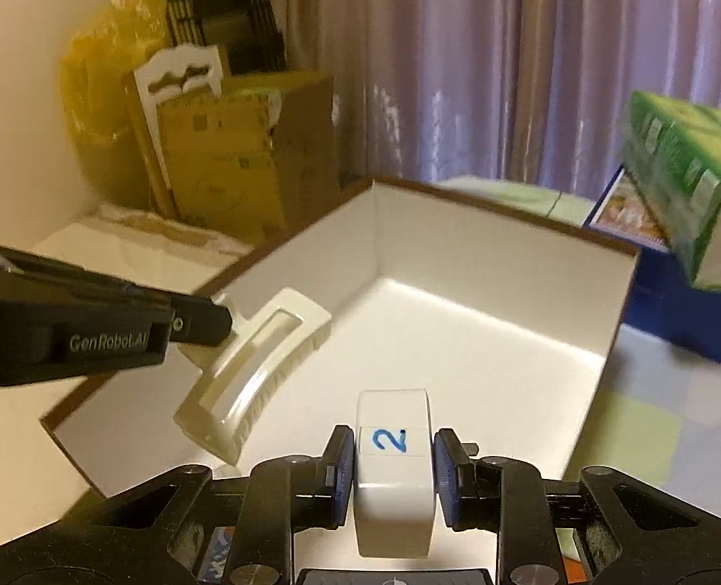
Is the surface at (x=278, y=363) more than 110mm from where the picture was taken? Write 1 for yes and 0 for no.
1

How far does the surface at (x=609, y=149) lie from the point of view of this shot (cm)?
124.9cm

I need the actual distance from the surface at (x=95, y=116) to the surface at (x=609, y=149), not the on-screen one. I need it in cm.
151.1cm

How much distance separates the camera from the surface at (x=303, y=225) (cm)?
37.6cm

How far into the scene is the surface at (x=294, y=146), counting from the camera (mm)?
1072mm

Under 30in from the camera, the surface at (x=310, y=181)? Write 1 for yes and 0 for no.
0

